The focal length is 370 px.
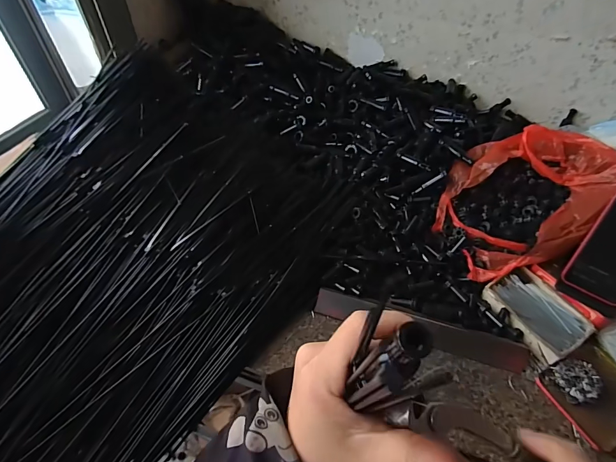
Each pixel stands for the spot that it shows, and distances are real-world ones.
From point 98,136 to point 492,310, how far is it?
0.61m

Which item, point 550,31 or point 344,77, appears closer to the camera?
point 550,31

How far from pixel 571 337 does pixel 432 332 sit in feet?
0.63

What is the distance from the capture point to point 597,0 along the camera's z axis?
23.87 inches

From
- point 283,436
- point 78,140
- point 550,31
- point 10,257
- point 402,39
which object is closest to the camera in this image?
point 283,436

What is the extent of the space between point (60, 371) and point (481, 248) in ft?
1.90

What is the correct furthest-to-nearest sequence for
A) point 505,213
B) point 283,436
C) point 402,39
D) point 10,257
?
point 402,39 > point 505,213 > point 10,257 > point 283,436

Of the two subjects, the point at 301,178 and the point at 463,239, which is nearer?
the point at 463,239

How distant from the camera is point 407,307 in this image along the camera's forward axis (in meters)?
0.52

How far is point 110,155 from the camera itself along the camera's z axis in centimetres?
52.9

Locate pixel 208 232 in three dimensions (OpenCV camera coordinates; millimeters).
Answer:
(-141, 2, 530)

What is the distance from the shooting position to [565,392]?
0.46m

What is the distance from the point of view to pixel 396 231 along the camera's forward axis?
58.0 centimetres

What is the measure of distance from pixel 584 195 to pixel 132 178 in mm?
683

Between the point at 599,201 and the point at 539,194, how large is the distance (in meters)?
0.09

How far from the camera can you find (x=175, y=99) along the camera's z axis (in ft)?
1.93

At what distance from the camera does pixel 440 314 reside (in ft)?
1.70

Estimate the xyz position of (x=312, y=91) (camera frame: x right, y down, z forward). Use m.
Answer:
(0.012, -0.299, 0.790)

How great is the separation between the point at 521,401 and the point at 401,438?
38.1 centimetres

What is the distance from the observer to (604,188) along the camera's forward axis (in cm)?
55.0

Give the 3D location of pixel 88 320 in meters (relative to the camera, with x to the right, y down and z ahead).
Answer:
(-0.260, 0.107, 0.445)

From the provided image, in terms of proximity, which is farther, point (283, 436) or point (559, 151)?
point (559, 151)

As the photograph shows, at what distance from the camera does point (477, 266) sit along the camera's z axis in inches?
21.82
